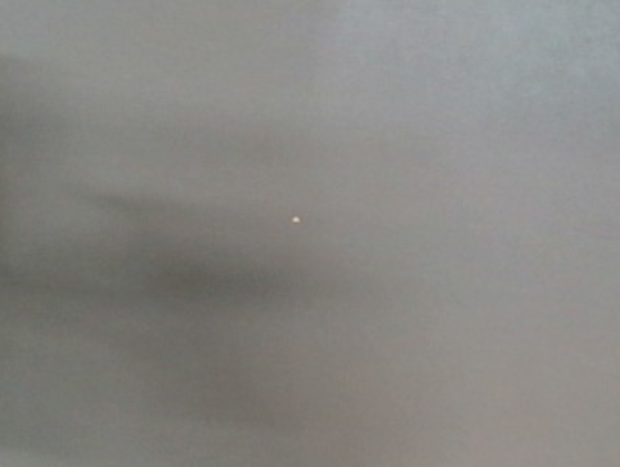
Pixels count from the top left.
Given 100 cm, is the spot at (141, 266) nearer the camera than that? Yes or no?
Yes

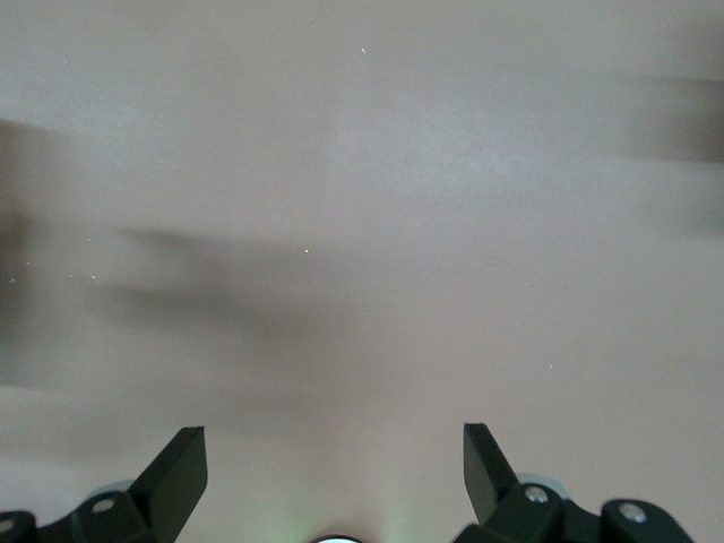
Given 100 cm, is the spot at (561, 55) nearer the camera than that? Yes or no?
Yes

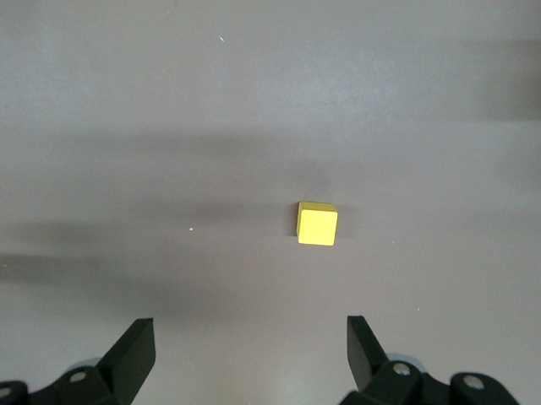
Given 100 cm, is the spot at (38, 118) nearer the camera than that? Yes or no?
Yes

